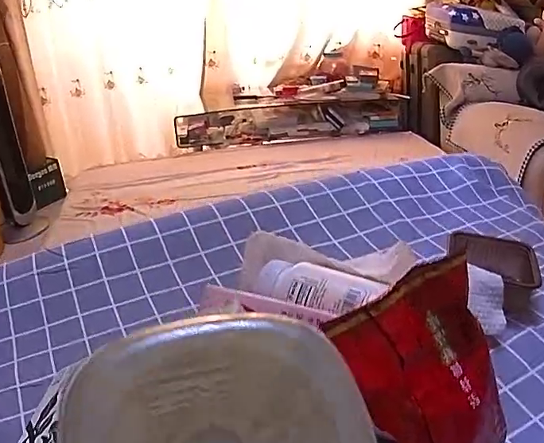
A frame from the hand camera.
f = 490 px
**What's the distance from my viewpoint to the surface at (114, 186), in centimeters? Number only.**
211

**Judging from the image, how far is the surface at (459, 47) from the surface at (384, 216), in centimeters? Number only.**
218

**How far away from the viewer does the surface at (32, 335) sit, in centimeters? Number only.**
31

**which is deeper the surface at (384, 216) or the surface at (459, 47)**
surface at (459, 47)

